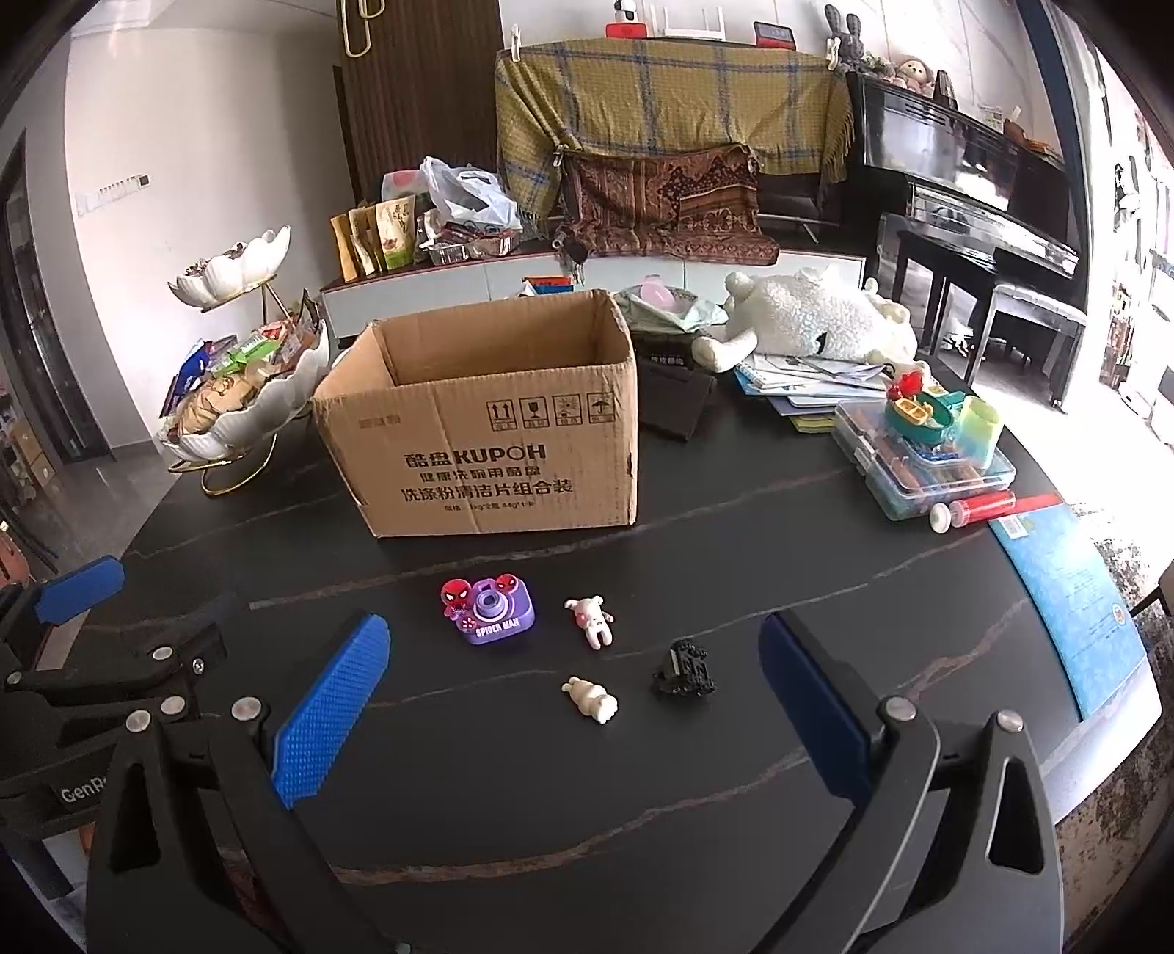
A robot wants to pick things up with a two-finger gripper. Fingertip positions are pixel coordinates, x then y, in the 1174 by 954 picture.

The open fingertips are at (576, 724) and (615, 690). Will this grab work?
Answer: Yes

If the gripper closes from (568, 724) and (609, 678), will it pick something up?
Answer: Yes

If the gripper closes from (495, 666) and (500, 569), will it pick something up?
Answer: Yes

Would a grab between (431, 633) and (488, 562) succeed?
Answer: No

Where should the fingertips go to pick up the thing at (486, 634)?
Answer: [[437, 608], [544, 608]]

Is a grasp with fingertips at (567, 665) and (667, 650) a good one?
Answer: No

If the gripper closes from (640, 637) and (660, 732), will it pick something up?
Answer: No

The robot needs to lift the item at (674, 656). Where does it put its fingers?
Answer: [[638, 668], [729, 687]]

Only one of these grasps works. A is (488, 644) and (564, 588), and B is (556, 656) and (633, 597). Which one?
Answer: B

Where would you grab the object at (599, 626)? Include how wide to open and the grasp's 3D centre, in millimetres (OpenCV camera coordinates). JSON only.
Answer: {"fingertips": [[566, 638], [625, 608]], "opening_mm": 47, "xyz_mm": [15, 101, 301]}

